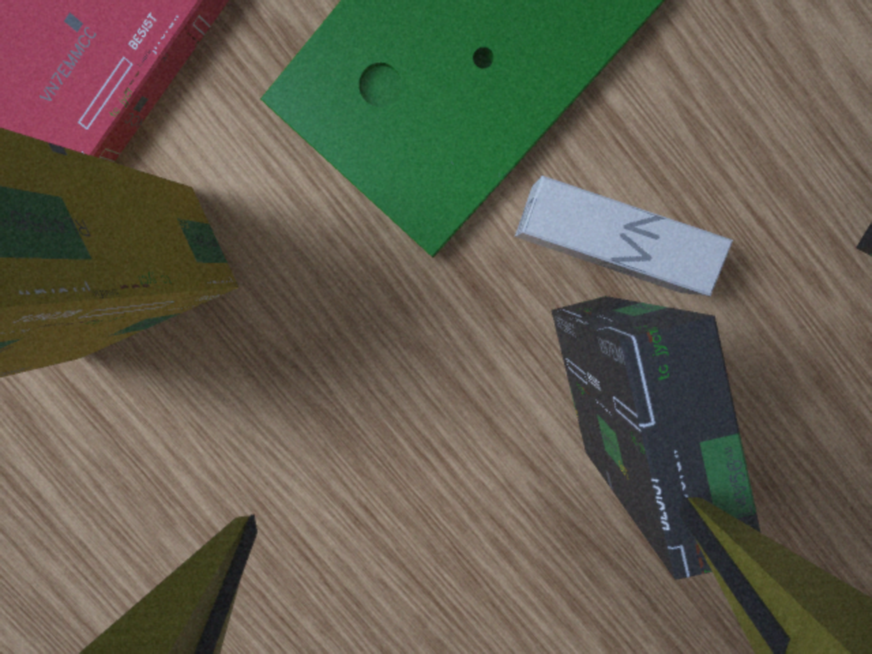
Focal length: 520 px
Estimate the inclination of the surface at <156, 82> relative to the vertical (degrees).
0 degrees.
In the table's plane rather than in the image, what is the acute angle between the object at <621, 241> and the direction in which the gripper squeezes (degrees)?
20 degrees.
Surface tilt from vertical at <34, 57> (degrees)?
90 degrees.
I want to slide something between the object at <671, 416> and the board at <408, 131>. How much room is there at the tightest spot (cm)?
4.6 centimetres.
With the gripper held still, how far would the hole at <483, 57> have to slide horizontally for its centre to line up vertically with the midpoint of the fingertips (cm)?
12.1 centimetres.
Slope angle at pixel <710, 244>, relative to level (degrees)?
0 degrees.
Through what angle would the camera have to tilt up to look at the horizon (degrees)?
83 degrees.
